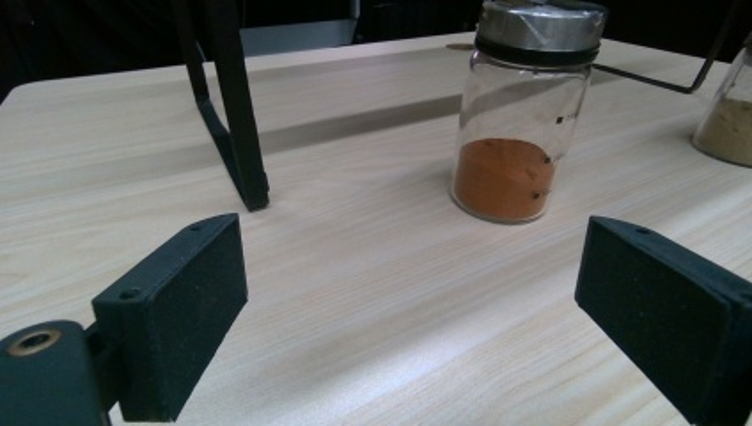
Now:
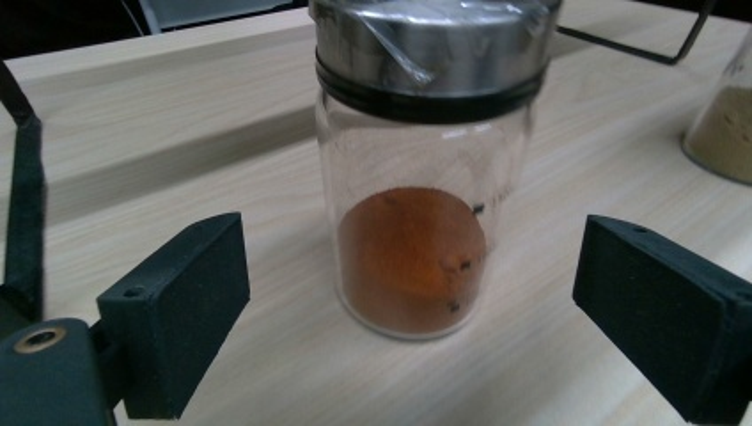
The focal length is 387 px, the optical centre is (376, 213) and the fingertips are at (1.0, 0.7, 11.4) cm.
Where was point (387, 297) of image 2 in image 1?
[492, 186]
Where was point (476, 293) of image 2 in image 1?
[545, 197]
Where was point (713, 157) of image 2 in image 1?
[714, 145]
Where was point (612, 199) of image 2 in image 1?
[636, 167]
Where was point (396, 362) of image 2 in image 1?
[496, 232]
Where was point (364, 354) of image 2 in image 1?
[475, 227]
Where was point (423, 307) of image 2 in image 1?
[515, 194]
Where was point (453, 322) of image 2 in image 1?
[531, 213]
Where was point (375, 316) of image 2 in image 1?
[482, 204]
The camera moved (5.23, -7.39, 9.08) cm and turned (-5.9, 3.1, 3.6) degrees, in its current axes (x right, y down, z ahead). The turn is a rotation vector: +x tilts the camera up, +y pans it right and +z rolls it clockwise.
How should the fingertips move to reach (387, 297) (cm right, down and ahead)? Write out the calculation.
Match in image 1: (492, 186)
Lens distortion: small
With the camera's turn undone = (492, 186) rotated by (5.9, -3.1, -3.6) degrees = (468, 140)
Parallax in y = 140 - 297 = -157 px
Pixels from centre = 140 - 213 = -73 px
Depth = (focal length * move down - pixels from centre * move ahead) / parallax = (387 * (-7.39) - (-73) * 9.08) / (-157) = (-2859.93 - (-662.84)) / (-157) = -2197.09 / (-157) = 14.0 cm
Right of the camera = (x - centre x) * depth / focal length = (387 - 376) * 14.0 / 387 = 0.4 cm
Down from the camera = (y - centre y) * depth / focal length = (297 - 213) * 14.0 / 387 = 3.0 cm
Offset = (right, down, depth) - fingertips = (0.4, 3.0, 14.0) - (1.0, 0.7, 11.4) = (-0.6, 2.3, 2.6) cm
Is that point where the fingertips would close? no
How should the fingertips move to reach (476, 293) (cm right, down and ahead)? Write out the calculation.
Match in image 1: (545, 197)
Lens distortion: small
With the camera's turn undone = (545, 197) rotated by (5.9, -3.1, -3.6) degrees = (520, 148)
Parallax in y = 148 - 293 = -145 px
Pixels from centre = 148 - 213 = -65 px
Depth = (focal length * move down - pixels from centre * move ahead) / parallax = (387 * (-7.39) - (-65) * 9.08) / (-145) = (-2859.93 - (-590.2)) / (-145) = -2269.73 / (-145) = 15.7 cm
Right of the camera = (x - centre x) * depth / focal length = (476 - 376) * 15.7 / 387 = 4.1 cm
Down from the camera = (y - centre y) * depth / focal length = (293 - 213) * 15.7 / 387 = 3.2 cm
Offset = (right, down, depth) - fingertips = (4.1, 3.2, 15.7) - (1.0, 0.7, 11.4) = (3.1, 2.5, 4.3) cm
Is that point where the fingertips would close? no
